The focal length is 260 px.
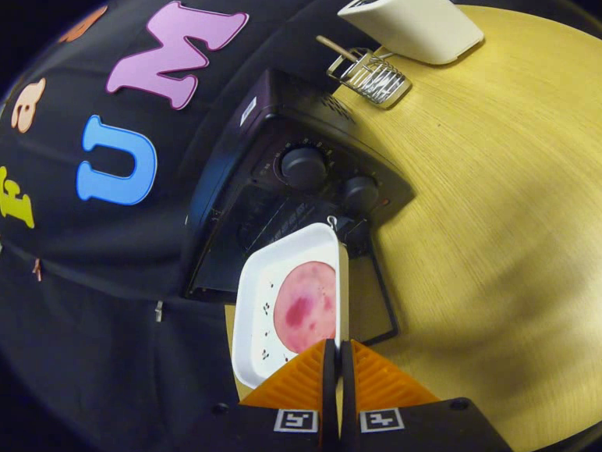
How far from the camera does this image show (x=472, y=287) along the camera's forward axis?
179mm

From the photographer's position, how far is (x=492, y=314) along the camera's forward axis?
0.154 m

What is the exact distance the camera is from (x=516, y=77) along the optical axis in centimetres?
16.2

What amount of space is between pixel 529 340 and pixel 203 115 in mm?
834

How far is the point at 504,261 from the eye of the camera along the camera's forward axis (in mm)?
159

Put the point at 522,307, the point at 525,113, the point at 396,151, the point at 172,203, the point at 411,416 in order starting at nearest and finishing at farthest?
1. the point at 411,416
2. the point at 522,307
3. the point at 525,113
4. the point at 396,151
5. the point at 172,203

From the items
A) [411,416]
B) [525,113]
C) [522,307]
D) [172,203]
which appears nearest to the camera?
[411,416]

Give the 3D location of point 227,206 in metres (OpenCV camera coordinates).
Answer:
(-0.067, -0.020, 0.223)

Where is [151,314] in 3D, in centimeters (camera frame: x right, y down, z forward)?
(-61.7, 38.4, 84.2)

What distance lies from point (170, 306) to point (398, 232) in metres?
0.995

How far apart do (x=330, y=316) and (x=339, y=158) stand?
0.139m

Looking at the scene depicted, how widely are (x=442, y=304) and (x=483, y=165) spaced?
0.525 ft

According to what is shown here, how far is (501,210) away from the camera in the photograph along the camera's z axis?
0.568 feet

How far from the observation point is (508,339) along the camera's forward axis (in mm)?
133

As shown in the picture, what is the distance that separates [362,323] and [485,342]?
5.55 inches

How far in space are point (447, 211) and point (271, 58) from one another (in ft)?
2.100

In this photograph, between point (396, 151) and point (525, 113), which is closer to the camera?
point (525, 113)

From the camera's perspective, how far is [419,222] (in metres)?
0.247

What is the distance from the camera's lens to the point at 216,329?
0.938 metres

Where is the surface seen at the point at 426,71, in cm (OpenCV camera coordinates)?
(17.8, -28.1, 29.1)

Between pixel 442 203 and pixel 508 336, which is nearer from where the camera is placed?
pixel 508 336

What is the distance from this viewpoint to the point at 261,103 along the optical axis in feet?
0.624
